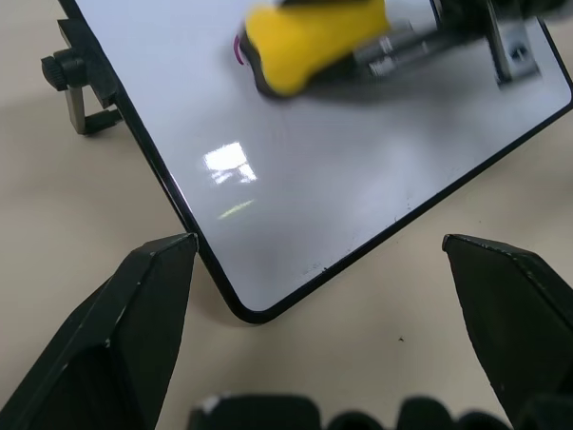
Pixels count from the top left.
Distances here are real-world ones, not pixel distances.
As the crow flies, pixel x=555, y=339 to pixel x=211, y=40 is 15.2cm.
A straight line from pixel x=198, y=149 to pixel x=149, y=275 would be 8.7cm long.
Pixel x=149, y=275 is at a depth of 7.1cm.
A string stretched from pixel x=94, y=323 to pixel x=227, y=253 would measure 8.8cm.
